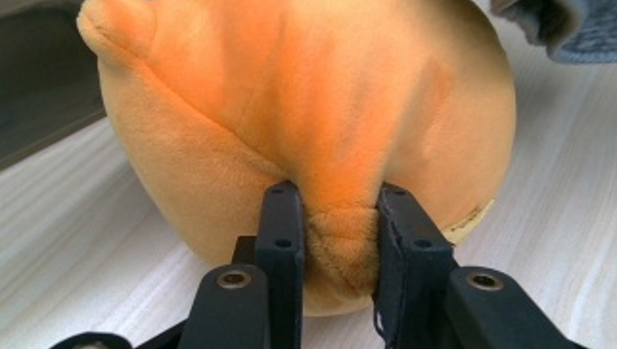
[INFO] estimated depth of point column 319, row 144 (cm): 8.7
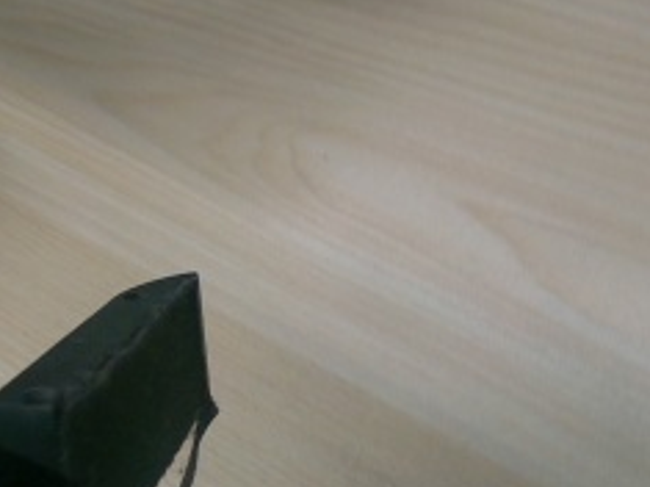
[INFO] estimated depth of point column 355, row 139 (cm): 21.8
